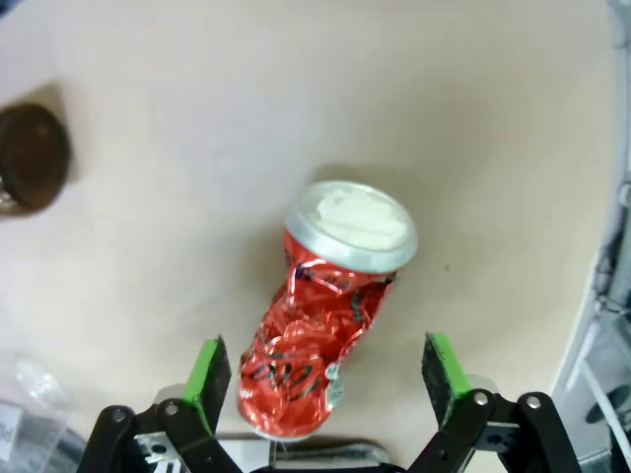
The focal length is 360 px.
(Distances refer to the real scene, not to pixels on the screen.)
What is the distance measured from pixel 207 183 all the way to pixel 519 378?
225mm

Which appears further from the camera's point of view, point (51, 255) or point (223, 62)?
point (51, 255)

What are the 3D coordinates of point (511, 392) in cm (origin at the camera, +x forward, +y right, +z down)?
(21.1, 13.6, 10.4)

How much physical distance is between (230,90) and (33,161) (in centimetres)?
9.6

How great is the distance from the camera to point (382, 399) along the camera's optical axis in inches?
8.50

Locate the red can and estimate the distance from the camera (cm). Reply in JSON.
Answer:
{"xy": [325, 326], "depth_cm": 13.2}

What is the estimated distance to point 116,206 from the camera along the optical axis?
0.522ft

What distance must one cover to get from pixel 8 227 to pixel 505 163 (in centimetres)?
28.2

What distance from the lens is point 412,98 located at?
12.9 centimetres

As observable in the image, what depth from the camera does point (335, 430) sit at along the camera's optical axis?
23.6cm

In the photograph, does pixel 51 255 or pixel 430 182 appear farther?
pixel 51 255

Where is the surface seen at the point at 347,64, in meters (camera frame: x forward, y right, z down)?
(0.125, 0.012, -0.068)

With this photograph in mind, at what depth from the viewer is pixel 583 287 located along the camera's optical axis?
0.546 ft

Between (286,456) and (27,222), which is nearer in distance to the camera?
(27,222)

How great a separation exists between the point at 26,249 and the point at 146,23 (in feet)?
0.527

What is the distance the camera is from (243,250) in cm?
16.7

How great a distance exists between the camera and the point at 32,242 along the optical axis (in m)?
0.174

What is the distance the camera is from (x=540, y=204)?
146 mm
